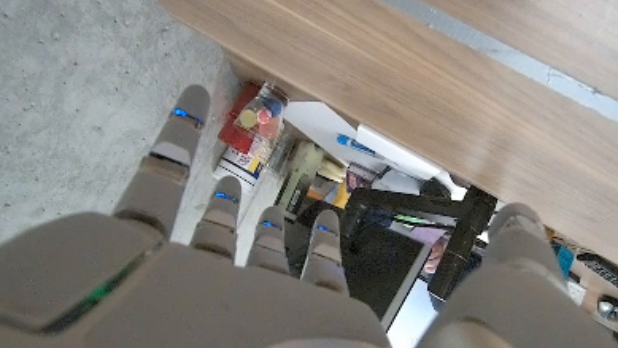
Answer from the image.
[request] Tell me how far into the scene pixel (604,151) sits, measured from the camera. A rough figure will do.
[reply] 0.26 metres
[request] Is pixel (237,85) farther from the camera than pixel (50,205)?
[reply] Yes
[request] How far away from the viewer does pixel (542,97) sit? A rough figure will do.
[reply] 0.24 metres
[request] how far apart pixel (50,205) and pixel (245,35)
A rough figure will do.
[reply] 0.34 metres
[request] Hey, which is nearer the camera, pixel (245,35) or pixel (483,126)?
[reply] Pixel (483,126)
